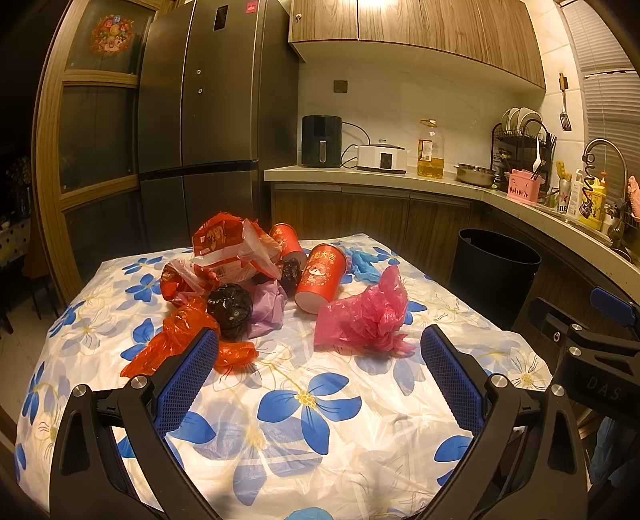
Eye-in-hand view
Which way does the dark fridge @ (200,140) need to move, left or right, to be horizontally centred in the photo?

Right

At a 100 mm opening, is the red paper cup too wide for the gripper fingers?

Nope

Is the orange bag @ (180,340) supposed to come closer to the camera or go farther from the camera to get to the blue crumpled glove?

Farther

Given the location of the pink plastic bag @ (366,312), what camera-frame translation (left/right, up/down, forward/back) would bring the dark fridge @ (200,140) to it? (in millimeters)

552 mm right; 570 mm down; 604 mm back

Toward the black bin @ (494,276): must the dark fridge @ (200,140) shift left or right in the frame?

Right

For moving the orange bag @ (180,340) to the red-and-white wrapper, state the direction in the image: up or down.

Up

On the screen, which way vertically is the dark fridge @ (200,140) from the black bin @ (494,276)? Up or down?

Up

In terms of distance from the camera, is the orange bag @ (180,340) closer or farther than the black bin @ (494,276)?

Closer

